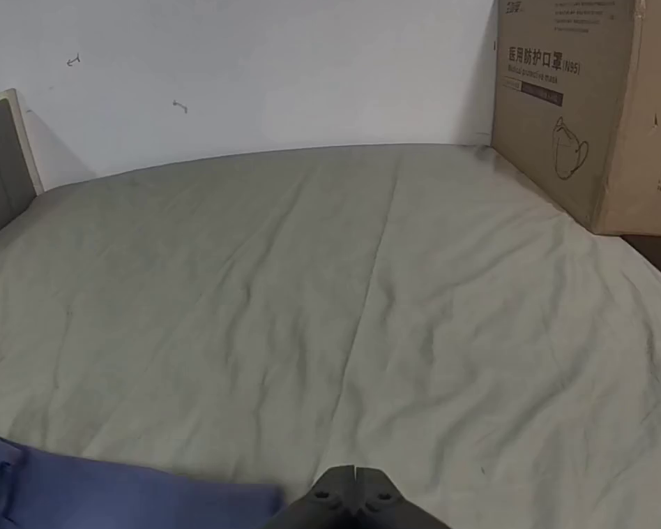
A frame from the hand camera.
Estimate the true distance between the point at <497, 8> and the point at <44, 99>. Report lengths in inches. Just the number. 55.5
Depth to the point at <5, 331>, please. Report lengths in inches. Just the number. 18.3
distance camera the point at <534, 279>
Report lengths in inches. Just the number. 19.3
How far apart, point to point, are the point at <626, 322> and the point at <5, 331> (inches)? Just the number. 34.1
Find the depth of the point at <362, 160>. Report lengths in inches. Just the number. 38.2
Looking at this photo, what's the depth of the point at <503, 392> (inches)? Just the number. 13.2
Range to the point at <497, 8> (inches)? Just the number. 36.5
The point at <626, 322> — depth (inches)? Just the number. 15.9
